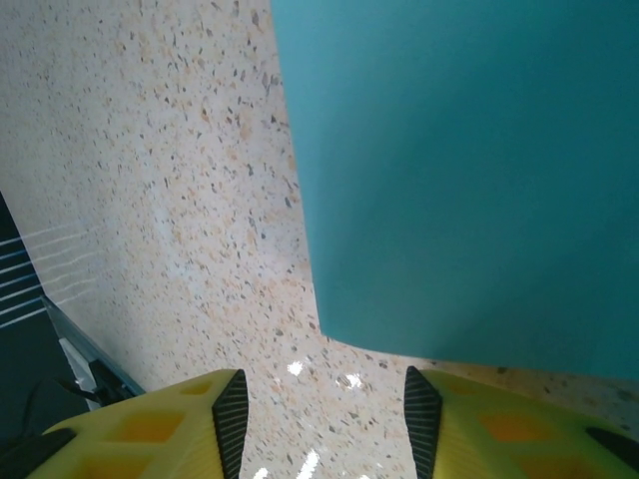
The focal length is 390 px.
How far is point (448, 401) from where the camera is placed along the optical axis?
7.1 cm

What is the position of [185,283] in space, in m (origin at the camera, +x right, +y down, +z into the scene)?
(-0.064, 0.019, 0.184)

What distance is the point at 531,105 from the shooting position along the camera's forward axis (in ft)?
0.20

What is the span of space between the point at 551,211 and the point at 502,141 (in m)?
0.01

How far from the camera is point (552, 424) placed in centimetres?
6.3

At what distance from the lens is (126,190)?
0.638 ft

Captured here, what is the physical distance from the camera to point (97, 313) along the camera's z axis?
34.6 cm

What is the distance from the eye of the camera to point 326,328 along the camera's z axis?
0.378 feet

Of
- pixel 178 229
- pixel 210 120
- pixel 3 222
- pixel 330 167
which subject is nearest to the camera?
pixel 330 167

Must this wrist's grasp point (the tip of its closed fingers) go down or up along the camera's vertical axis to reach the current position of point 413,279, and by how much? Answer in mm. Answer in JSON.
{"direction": "up", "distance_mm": 26}

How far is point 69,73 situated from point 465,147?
204 millimetres

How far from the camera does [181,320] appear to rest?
20.6cm

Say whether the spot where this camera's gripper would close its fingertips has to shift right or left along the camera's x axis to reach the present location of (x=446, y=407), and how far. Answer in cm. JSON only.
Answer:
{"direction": "right", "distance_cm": 2.1}

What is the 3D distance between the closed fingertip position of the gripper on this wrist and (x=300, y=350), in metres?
0.04

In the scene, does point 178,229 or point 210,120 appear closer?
point 210,120

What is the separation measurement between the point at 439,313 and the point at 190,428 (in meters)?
0.06

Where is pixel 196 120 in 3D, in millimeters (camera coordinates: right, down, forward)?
(-41, -41, 129)

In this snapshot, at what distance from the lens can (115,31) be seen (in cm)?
14.5

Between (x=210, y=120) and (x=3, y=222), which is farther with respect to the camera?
(x=3, y=222)

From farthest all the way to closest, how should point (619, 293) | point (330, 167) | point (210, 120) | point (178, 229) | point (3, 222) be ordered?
1. point (3, 222)
2. point (178, 229)
3. point (210, 120)
4. point (330, 167)
5. point (619, 293)

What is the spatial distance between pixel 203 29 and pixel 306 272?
7.6 cm

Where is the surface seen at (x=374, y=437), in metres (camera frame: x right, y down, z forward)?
(0.017, 0.062, 0.124)

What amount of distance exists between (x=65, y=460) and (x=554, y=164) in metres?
0.09

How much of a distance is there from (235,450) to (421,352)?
0.156ft

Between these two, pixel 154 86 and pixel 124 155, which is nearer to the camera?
pixel 154 86

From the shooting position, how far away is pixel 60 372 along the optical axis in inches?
23.77

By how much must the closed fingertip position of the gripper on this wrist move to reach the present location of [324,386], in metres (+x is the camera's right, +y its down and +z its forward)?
(0.000, 0.014, 0.040)
